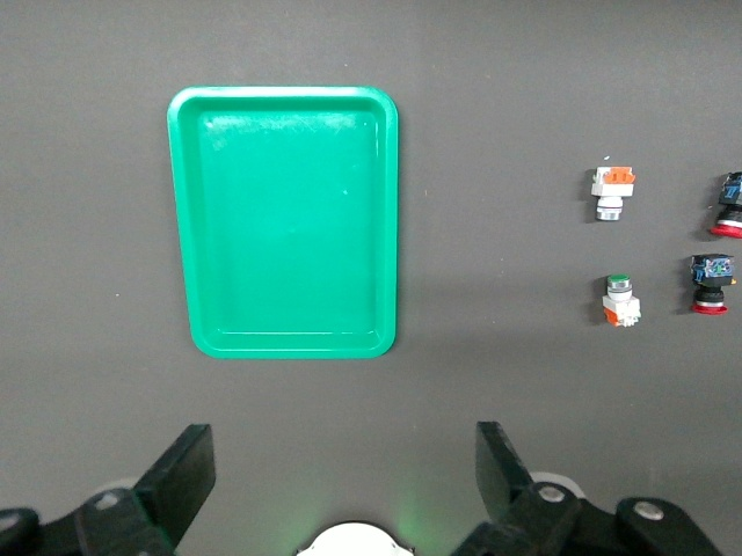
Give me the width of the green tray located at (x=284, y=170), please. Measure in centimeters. 26.2 cm
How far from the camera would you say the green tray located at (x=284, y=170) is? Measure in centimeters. 55.0 cm
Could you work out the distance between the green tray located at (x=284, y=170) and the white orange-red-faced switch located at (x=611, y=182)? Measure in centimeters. 39.4 cm
